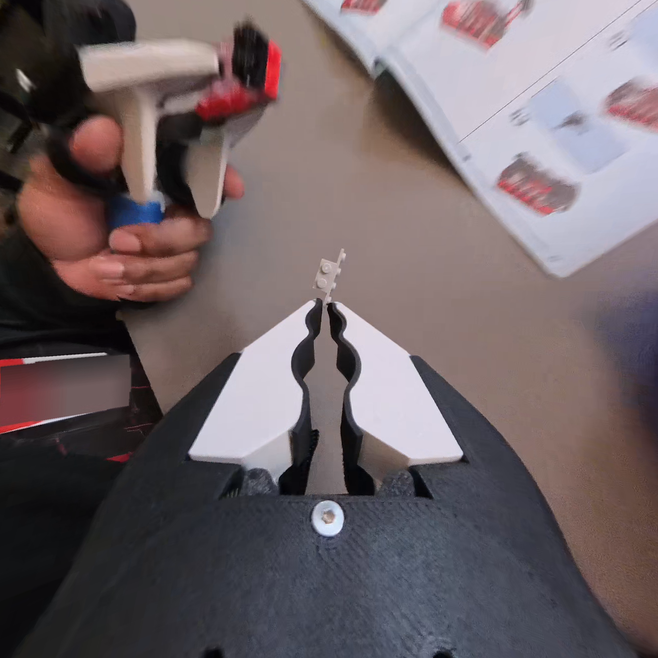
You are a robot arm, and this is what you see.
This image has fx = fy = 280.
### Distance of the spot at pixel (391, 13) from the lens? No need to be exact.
It's 18 cm away.

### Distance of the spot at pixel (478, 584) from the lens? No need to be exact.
It's 4 cm away.

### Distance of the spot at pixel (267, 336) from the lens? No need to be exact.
It's 10 cm away.

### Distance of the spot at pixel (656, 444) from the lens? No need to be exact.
It's 13 cm away.

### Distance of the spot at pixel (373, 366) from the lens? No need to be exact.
It's 9 cm away.

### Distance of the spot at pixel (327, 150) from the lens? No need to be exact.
It's 20 cm away.

